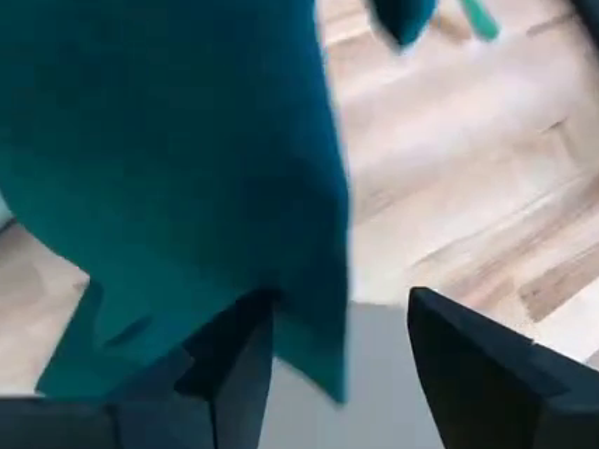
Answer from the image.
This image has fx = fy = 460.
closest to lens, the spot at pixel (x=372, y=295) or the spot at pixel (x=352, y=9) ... spot at pixel (x=372, y=295)
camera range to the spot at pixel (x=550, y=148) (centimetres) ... 39.0
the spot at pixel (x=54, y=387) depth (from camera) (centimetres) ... 24.7
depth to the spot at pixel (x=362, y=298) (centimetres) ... 31.3
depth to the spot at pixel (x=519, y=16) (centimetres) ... 41.5
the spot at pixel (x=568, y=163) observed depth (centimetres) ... 39.2
